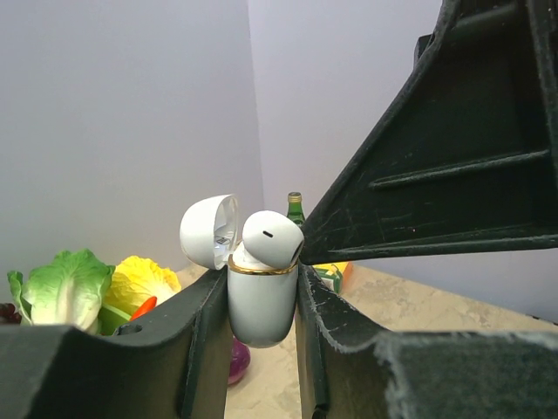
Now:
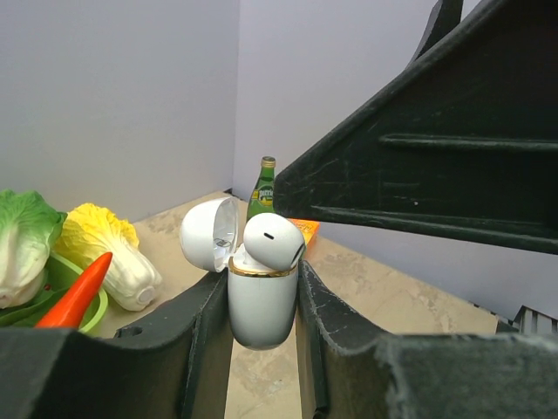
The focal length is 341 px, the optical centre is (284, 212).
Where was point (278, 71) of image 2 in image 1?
[294, 113]
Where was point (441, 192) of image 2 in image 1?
moved
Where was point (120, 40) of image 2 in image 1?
[151, 108]
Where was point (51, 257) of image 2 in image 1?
[104, 307]
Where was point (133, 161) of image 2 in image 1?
[171, 213]
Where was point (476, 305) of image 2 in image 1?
[535, 318]
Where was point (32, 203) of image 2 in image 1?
[85, 259]
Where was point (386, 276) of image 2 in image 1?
[430, 296]
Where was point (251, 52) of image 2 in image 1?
[268, 101]
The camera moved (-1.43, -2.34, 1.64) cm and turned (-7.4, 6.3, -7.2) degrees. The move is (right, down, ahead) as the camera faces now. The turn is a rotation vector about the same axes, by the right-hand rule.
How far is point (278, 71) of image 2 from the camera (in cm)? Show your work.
In image 1: (294, 113)
Lens distortion: small
With the camera's turn undone = (294, 113) rotated by (7.4, -6.3, 7.2) degrees = (272, 63)
Disparity in y = 63 - 71 = -8 px, too small to triangulate
Depth ~ 76.9 cm
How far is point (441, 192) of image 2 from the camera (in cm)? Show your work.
In image 1: it moved, so can't triangulate
Depth ~ 9.1 cm
